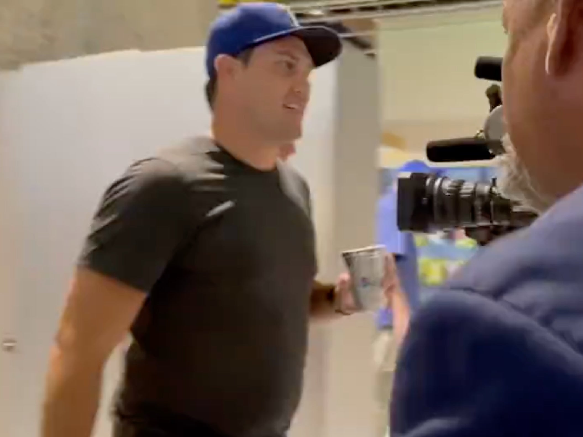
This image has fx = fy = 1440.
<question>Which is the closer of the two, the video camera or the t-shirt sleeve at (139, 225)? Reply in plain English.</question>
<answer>From the camera's viewpoint, the closer of the video camera and the t-shirt sleeve at (139, 225) is the video camera.</answer>
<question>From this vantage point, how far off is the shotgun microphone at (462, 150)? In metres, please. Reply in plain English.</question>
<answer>The camera sees the shotgun microphone at (462, 150) at a depth of 2.1 m.</answer>
